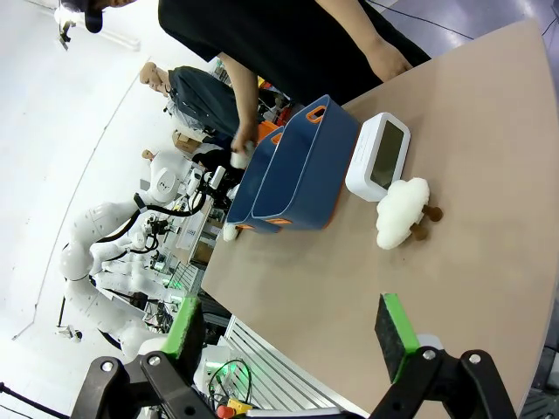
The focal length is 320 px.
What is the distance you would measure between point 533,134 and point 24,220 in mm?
5159

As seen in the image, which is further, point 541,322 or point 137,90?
point 137,90

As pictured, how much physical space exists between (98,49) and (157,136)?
1.95 m

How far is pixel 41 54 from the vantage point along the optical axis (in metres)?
3.65

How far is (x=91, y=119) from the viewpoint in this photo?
4.22 m

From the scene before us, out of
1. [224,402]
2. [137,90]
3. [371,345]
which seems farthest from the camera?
[137,90]

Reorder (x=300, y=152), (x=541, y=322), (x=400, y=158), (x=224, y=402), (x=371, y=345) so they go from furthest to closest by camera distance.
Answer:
(x=224, y=402)
(x=300, y=152)
(x=400, y=158)
(x=371, y=345)
(x=541, y=322)

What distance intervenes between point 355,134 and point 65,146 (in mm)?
4877

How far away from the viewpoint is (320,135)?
23.23 inches

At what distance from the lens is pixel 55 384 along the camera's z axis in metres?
2.59

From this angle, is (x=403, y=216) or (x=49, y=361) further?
(x=49, y=361)

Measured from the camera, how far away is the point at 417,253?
0.39m

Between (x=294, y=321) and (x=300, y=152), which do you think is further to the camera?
(x=300, y=152)

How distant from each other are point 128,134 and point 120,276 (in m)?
3.34

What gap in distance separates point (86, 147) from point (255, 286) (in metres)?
4.64

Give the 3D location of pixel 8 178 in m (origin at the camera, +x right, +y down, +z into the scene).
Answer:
(-4.029, -0.548, 3.420)

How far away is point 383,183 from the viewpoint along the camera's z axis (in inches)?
17.95

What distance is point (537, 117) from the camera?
278mm

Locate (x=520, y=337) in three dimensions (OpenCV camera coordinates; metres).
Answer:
(0.229, 0.116, 0.223)

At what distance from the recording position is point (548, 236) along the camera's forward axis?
23.3 centimetres

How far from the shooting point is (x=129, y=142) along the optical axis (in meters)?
4.61

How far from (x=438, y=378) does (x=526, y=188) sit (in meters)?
0.30

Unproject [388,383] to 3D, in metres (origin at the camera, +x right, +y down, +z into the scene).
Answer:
(0.133, 0.206, 0.334)
